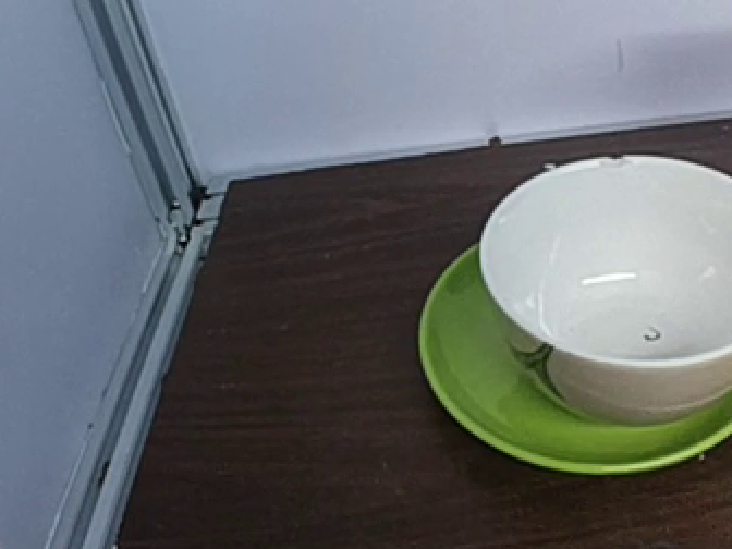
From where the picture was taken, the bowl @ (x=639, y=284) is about 301mm away.
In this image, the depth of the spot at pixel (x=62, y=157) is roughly 380mm.
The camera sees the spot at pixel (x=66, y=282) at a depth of 370mm.
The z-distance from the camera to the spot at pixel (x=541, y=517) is 251mm.
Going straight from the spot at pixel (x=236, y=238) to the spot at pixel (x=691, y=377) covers 282mm.
